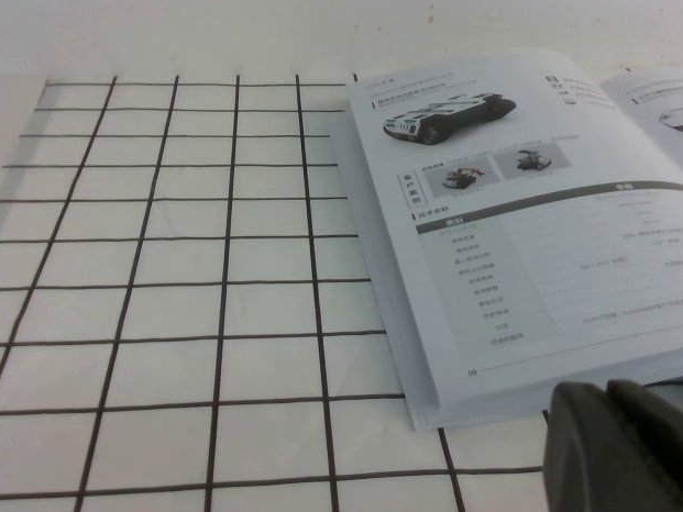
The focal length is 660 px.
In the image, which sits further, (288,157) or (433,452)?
(288,157)

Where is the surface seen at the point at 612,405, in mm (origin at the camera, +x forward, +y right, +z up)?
(99, 40, -22)

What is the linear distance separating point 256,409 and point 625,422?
0.226 metres

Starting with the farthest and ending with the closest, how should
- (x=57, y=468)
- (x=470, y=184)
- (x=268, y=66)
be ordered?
(x=268, y=66), (x=470, y=184), (x=57, y=468)

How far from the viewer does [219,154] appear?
469mm

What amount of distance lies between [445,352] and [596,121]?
0.210 m

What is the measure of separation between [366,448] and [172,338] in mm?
113

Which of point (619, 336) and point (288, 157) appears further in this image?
point (288, 157)

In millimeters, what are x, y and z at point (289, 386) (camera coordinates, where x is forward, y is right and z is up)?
(312, -24, -61)

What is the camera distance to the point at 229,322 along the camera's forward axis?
0.342m

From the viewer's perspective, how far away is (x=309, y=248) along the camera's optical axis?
0.392m

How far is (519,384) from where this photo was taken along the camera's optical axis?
0.951 ft

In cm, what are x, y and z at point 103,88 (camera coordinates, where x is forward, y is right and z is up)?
(53.6, -18.9, 13.4)

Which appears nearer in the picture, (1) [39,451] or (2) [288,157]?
(1) [39,451]

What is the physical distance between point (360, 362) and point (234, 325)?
68mm

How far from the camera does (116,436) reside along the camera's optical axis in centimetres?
28.7

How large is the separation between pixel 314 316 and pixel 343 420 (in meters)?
0.067

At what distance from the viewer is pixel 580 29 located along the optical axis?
0.578 meters

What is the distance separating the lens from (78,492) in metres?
0.266

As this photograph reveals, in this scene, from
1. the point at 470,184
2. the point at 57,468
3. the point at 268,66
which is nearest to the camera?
the point at 57,468

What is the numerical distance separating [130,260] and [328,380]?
0.140 metres

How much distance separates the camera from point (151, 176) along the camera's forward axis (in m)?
0.443

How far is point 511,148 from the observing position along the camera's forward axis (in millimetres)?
409
